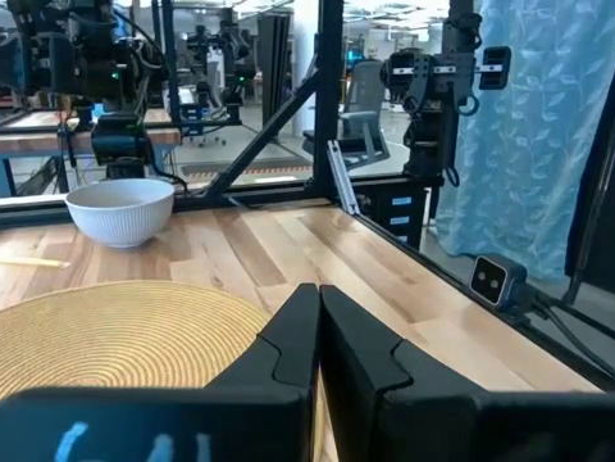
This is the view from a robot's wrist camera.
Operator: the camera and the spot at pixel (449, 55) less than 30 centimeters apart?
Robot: no
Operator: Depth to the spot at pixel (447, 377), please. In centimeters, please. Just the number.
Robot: 6.2
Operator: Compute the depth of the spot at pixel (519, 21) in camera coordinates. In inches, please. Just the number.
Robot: 85.4
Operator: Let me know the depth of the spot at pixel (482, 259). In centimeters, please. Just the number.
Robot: 46.4
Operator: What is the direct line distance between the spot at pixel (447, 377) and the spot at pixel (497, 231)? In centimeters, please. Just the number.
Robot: 271.0
